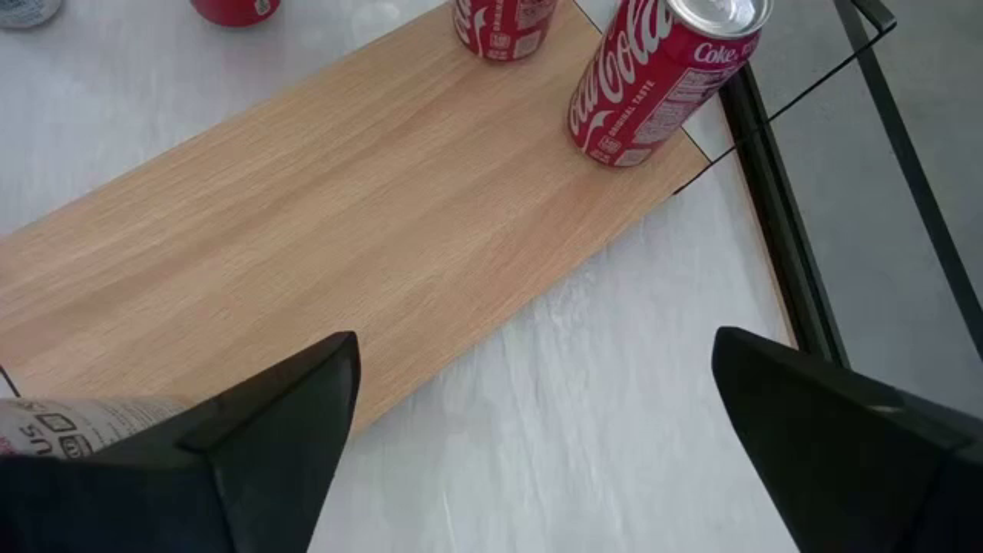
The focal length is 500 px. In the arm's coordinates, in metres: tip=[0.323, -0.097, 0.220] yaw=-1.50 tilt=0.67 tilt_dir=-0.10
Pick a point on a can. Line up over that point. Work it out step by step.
Can: at (503, 25)
Where the gripper would land: (457, 407)
Error right in the image ≈ 0.016 m
Error up in the image ≈ 0.217 m
Image right, in the arm's axes = (cos(yaw), sin(yaw)) = (cos(-1.50), sin(-1.50)) = (0.071, -0.997)
Image up, in the arm's axes = (-sin(yaw), cos(yaw)) = (0.997, 0.071)
Move = error right × image right + error up × image up = 0.016 × (0.071, -0.997) + 0.217 × (0.997, 0.071) = (0.217, -0.001) m
Goal = tip + move = (0.323, -0.097) + (0.217, -0.001) = (0.540, -0.098) m
Distance to move = √(0.217² + (-0.001)²) = 0.217 m
Lined up already (within 0.02 m)? 0.217 ≥ 0.02, so no
